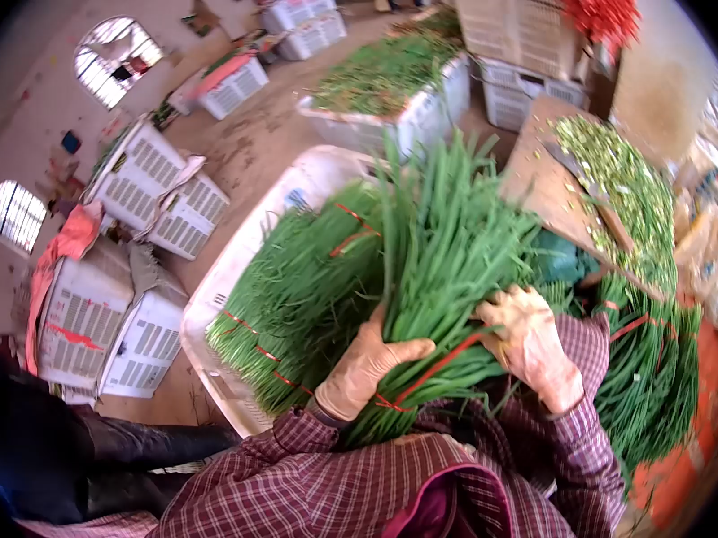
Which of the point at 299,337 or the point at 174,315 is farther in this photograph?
the point at 174,315

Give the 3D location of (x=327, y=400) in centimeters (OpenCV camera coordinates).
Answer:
(-3.6, 15.6, 29.9)

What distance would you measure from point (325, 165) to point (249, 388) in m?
0.652

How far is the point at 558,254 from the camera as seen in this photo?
481 mm

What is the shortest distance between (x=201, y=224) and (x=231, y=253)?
2.343ft

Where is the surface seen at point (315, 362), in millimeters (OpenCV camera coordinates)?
(-93, 199, 564)

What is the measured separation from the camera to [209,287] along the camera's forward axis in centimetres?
67.5

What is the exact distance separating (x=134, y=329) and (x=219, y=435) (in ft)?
1.843

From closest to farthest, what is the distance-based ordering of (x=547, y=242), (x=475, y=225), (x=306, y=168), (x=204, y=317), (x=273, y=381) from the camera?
(x=475, y=225), (x=547, y=242), (x=273, y=381), (x=204, y=317), (x=306, y=168)

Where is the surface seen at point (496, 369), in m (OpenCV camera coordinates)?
(0.175, 0.126, 0.302)

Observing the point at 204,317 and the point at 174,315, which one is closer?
the point at 204,317

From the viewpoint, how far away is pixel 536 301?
261mm

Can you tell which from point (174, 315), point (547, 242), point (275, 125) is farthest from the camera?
point (275, 125)

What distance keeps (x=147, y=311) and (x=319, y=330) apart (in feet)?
2.522

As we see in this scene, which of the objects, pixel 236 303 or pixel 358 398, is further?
pixel 236 303

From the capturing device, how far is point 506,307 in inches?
10.51

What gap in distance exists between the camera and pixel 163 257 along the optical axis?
1232 mm

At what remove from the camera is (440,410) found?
0.421 m

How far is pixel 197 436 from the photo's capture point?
571mm

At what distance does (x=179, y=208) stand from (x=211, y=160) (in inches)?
34.49

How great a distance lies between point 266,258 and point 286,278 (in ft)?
0.498

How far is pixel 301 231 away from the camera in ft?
2.317

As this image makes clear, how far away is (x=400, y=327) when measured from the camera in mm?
302
